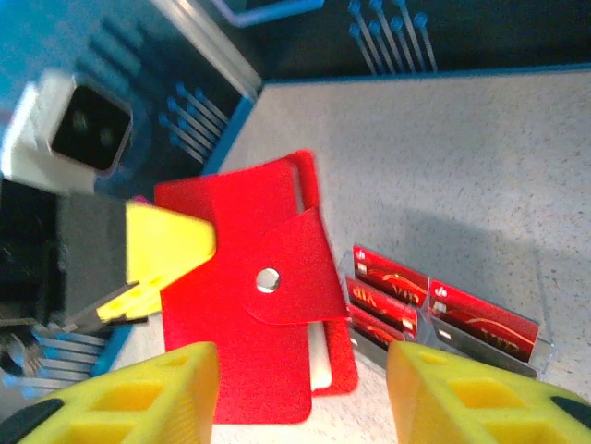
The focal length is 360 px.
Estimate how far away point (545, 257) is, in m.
0.373
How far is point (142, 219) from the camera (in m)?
0.151
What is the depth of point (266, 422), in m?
0.142
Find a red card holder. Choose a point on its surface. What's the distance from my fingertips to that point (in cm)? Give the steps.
Where the fingertips would meet: at (302, 360), depth ≈ 9.3 cm
Red card holder: at (257, 328), depth ≈ 15.1 cm
Forward = object depth - fingertip depth = 15.1 - 9.3 = 5.8 cm
Right of the fingertips ≈ -1.8 cm
Down from the fingertips ≈ 0.8 cm
Total distance = sqrt(forward^2 + right^2 + down^2) = sqrt(5.8^2 + (-1.8)^2 + 0.8^2) = 6.1 cm
